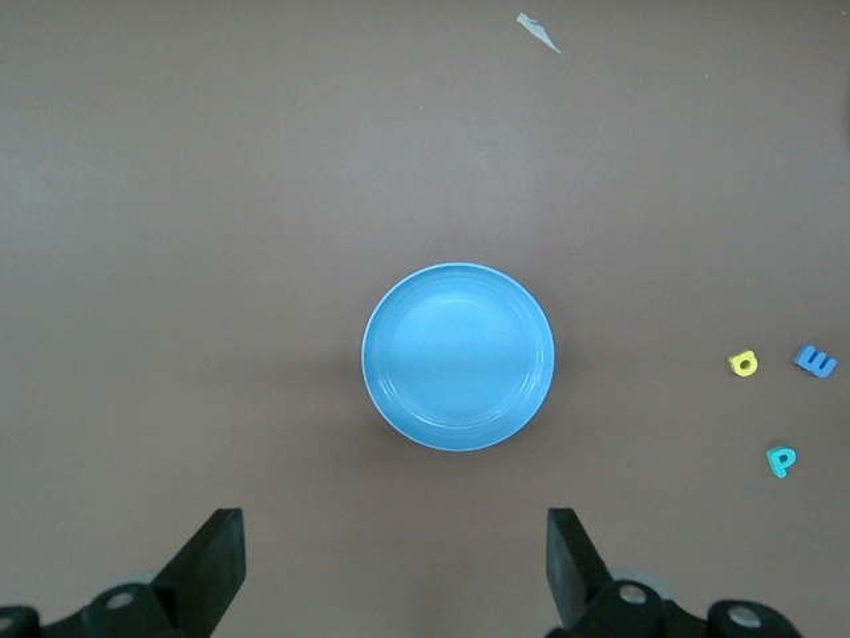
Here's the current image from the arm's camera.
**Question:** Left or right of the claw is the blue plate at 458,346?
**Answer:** Right

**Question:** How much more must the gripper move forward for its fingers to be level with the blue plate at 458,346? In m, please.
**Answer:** 0.382 m

